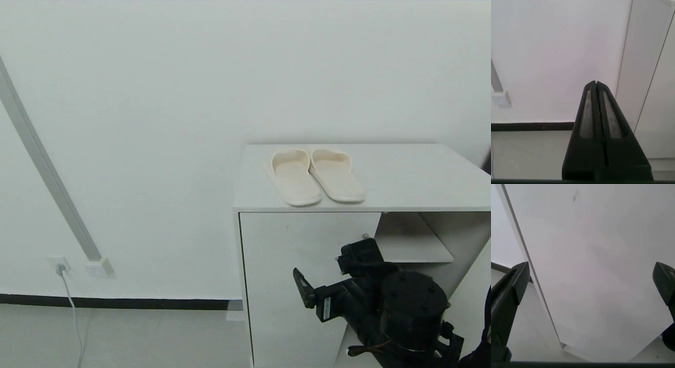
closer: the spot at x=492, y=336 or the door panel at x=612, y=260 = the spot at x=492, y=336
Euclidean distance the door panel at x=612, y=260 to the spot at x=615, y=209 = 7.6 cm
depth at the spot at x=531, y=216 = 22.8 cm
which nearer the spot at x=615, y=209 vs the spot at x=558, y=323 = the spot at x=615, y=209
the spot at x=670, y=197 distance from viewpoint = 15.4 cm
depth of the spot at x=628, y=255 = 22.0 cm
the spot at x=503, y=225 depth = 73.3 cm
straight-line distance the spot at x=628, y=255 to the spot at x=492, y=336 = 18.6 cm
